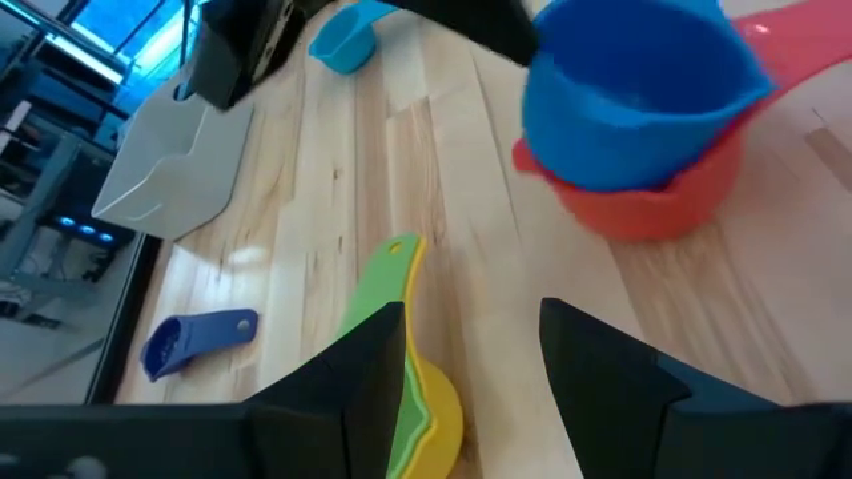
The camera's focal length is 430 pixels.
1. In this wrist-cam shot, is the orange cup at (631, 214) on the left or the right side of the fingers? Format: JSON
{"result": "right"}
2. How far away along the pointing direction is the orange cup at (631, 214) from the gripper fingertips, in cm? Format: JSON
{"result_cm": 7.2}
